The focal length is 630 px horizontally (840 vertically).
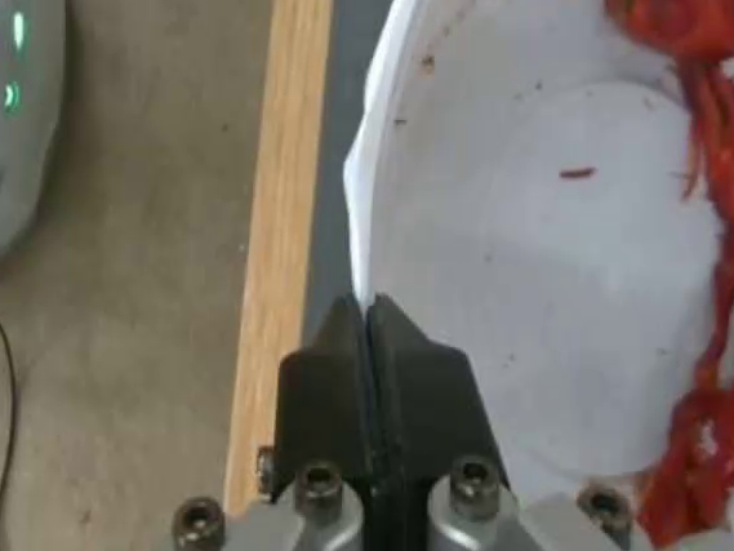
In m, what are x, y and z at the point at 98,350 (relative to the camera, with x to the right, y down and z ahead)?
(-0.450, 0.095, 1.008)

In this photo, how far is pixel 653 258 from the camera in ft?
0.752

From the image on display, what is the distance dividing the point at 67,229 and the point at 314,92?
2.920ft

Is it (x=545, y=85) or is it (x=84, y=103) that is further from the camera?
(x=84, y=103)

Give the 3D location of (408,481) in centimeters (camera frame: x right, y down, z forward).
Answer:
(0.6, 2.5, 9.9)

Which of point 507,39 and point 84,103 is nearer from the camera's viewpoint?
point 507,39

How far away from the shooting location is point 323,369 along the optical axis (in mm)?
121

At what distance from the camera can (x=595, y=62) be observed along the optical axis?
0.706ft

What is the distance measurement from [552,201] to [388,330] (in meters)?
0.110

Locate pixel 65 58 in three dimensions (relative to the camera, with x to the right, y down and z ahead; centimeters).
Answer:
(-50.0, -26.9, 98.8)

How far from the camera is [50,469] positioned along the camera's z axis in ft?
3.277

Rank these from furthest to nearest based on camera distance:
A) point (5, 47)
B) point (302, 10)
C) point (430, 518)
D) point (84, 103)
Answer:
point (84, 103)
point (5, 47)
point (302, 10)
point (430, 518)

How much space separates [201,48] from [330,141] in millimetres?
854

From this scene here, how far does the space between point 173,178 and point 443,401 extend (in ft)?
3.197

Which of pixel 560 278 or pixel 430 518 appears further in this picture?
pixel 560 278

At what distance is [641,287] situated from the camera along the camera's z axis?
229 mm

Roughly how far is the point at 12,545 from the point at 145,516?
22.3 cm

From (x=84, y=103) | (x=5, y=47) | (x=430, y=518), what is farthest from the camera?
(x=84, y=103)

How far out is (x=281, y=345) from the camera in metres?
0.246

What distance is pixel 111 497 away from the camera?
40.03 inches

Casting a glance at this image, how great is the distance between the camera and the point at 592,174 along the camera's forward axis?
0.731 feet

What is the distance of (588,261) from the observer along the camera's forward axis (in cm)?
22.4

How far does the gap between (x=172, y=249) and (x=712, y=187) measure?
910 millimetres
